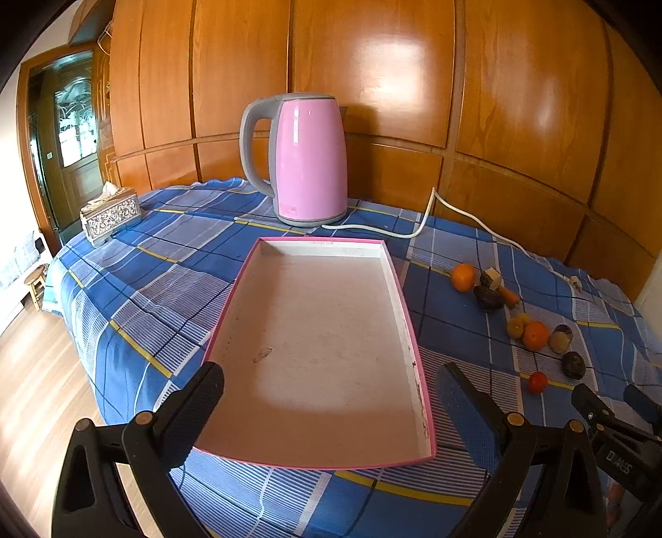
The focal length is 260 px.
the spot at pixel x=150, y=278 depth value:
0.337 metres
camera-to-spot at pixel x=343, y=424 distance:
0.187 metres
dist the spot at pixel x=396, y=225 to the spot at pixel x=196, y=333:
0.392 metres
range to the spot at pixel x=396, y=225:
0.470 metres
